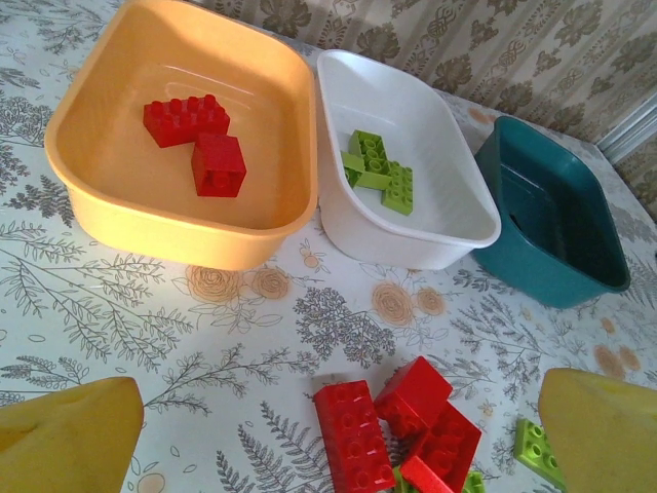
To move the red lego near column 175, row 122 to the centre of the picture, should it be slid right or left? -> right
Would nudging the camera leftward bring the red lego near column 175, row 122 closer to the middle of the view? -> yes
